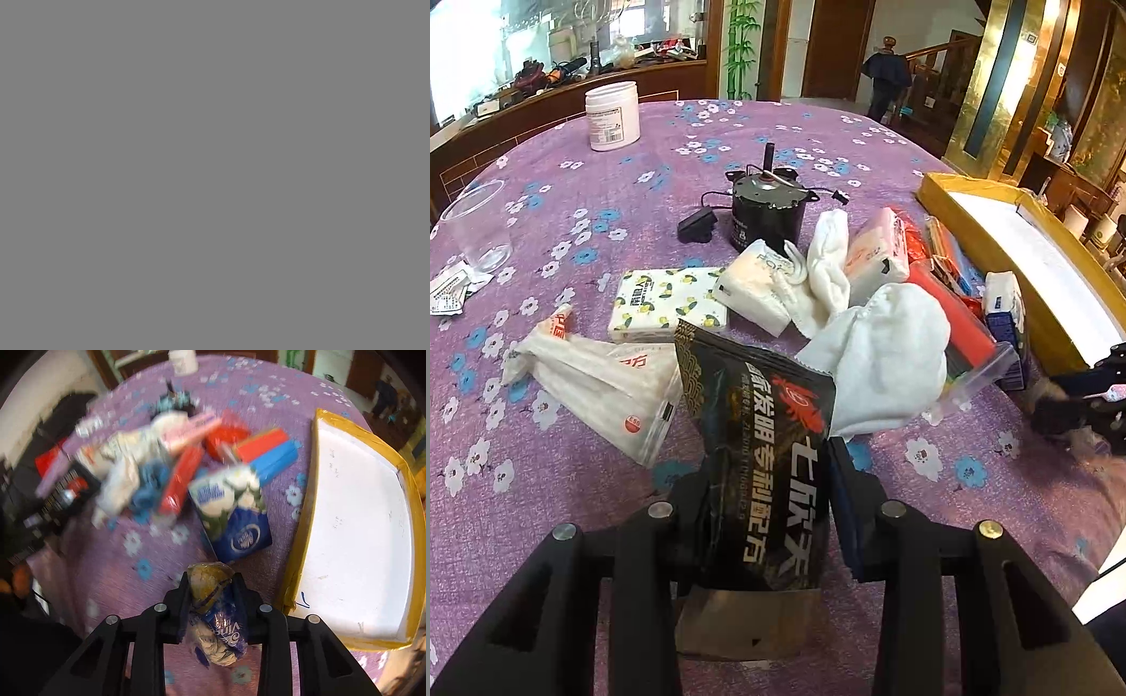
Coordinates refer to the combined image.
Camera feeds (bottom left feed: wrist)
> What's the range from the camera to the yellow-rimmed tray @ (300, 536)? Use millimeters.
It's 130 millimeters away.
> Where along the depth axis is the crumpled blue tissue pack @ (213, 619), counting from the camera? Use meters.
About 0.092 meters from the camera.
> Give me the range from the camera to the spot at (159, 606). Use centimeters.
7.7 centimeters.
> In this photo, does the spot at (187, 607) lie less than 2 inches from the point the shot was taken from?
no
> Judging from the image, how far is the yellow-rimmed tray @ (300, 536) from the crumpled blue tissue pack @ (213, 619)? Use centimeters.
Straight line: 10.1 centimeters.
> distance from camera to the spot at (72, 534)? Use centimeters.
18.9 centimeters from the camera.
